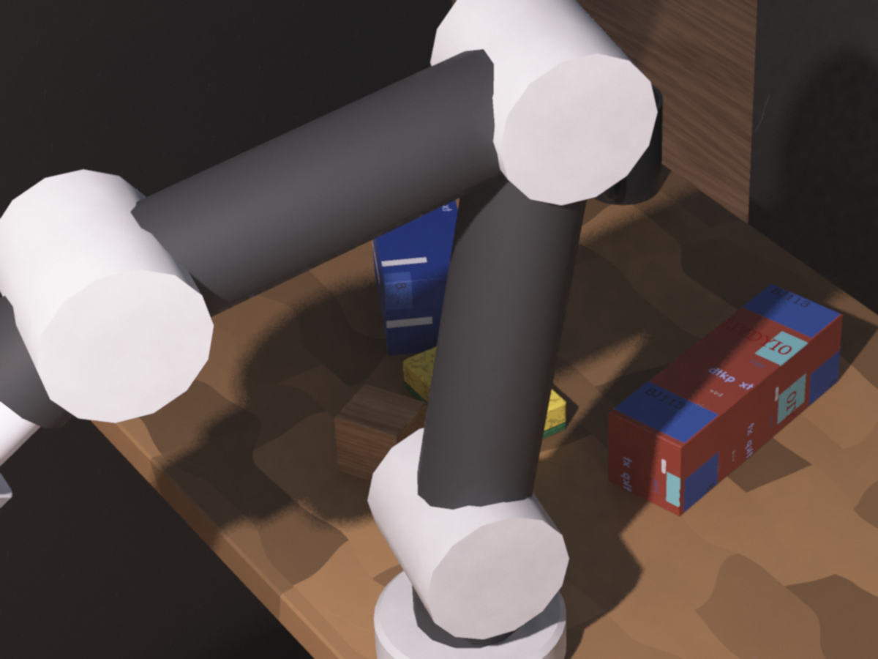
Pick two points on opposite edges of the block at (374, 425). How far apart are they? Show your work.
Physical size ~ 6.8 cm
Edge pixels: (338, 462), (403, 396)
Size in the image = sqrt((403 - 338)**2 + (462 - 396)**2) = 93 px
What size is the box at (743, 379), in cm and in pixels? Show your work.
Physical size ~ 21.3 cm
Edge pixels: (618, 486), (827, 308)
Size in the image = sqrt((827 - 618)**2 + (486 - 308)**2) = 275 px
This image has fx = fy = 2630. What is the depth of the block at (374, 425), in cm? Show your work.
Distance = focal length * physical size / size in the image = 2630 * 6.8 / 93 = 192.3 cm
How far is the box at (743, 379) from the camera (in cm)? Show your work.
Distance = focal length * physical size / size in the image = 2630 * 21.3 / 275 = 203.7 cm
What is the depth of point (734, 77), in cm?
374.2
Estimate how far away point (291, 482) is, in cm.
191.8
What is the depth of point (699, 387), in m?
1.888
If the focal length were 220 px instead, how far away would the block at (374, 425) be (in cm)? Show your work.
Distance = focal length * physical size / size in the image = 220 * 6.8 / 93 = 16.1 cm
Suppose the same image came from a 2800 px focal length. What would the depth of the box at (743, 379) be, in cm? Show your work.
Distance = focal length * physical size / size in the image = 2800 * 21.3 / 275 = 216.9 cm
